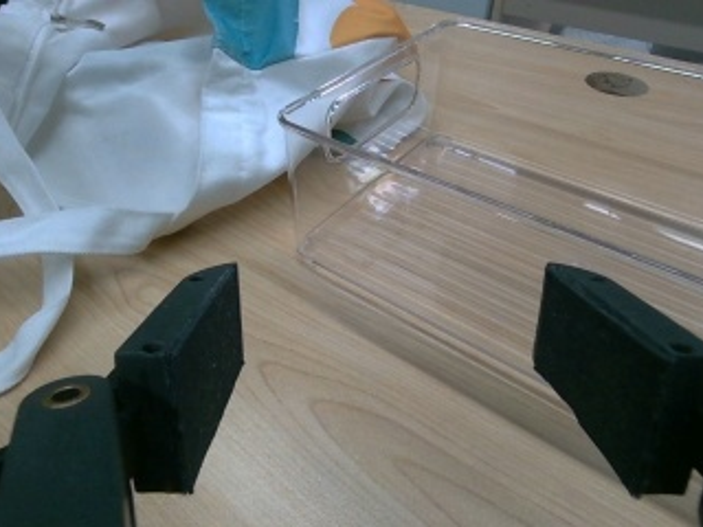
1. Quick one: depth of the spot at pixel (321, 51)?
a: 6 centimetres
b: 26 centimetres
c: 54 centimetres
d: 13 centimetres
b
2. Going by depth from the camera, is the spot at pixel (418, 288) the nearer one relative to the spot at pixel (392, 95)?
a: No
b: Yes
b
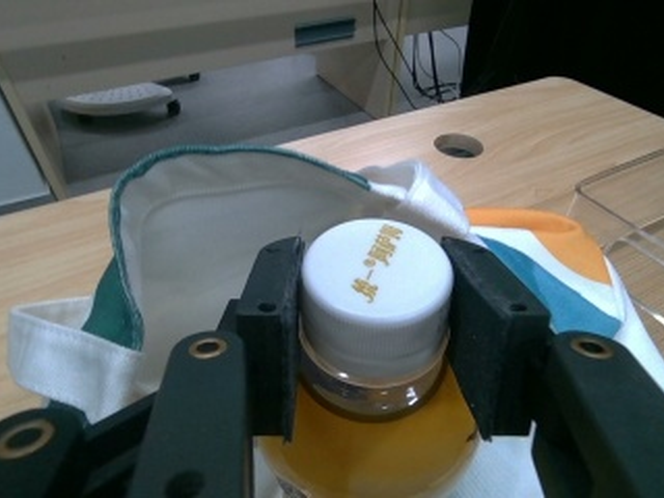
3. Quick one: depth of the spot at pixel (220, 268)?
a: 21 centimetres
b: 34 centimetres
a
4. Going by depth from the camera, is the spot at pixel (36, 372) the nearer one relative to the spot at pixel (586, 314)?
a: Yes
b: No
a
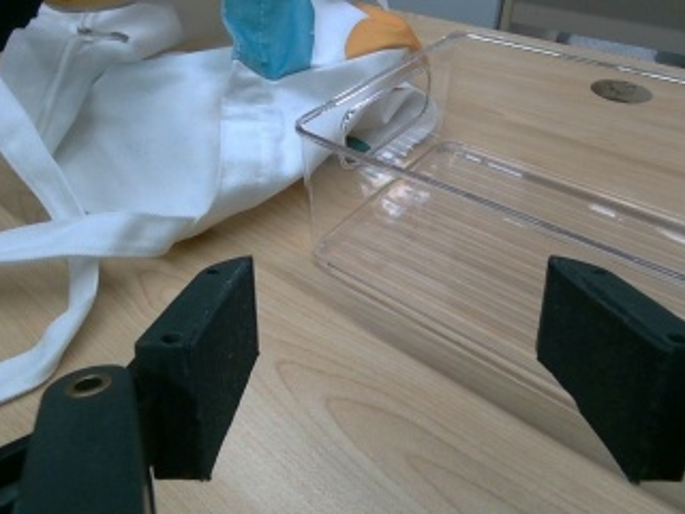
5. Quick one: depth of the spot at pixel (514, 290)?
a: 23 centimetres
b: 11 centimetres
a
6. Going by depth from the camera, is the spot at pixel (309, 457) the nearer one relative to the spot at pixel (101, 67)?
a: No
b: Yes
b
